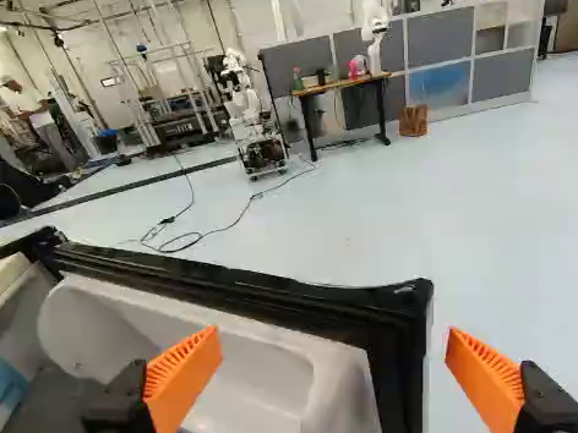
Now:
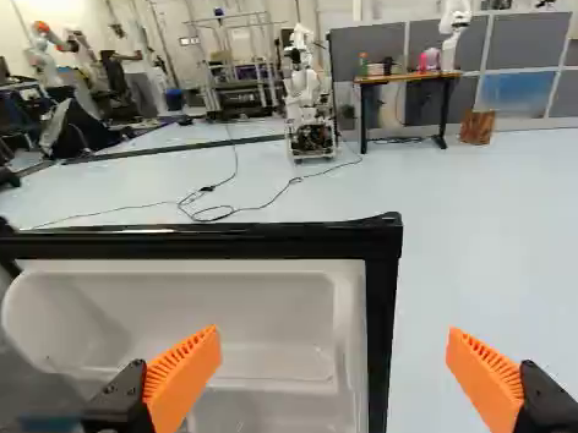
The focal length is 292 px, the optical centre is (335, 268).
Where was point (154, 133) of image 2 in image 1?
[93, 178]
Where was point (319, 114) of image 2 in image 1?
[265, 130]
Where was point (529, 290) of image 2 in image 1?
[494, 249]
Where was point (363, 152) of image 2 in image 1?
[314, 160]
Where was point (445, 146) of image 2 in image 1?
[388, 142]
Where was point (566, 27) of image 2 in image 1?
[471, 20]
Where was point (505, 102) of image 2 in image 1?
[432, 94]
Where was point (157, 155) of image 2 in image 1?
[104, 199]
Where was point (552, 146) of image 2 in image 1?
[481, 126]
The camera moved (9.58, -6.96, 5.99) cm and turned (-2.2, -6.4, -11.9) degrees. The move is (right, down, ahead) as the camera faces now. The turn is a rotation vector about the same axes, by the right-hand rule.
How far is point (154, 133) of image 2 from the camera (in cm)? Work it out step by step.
Same point in image 1: (93, 178)
Lens distortion: small
Without the rotation = (93, 178) rotated by (2.2, 6.4, 11.9) degrees = (163, 131)
Shift in x = 163 − 154 = 9 px, too small to triangulate
Estimated depth ≈ 500.0 cm
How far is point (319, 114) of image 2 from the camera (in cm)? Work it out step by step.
Same point in image 1: (265, 130)
Lens distortion: small
Without the rotation = (265, 130) rotated by (2.2, 6.4, 11.9) degrees = (328, 110)
Shift in x = 328 − 319 = 9 px, too small to triangulate
Estimated depth ≈ 295.5 cm
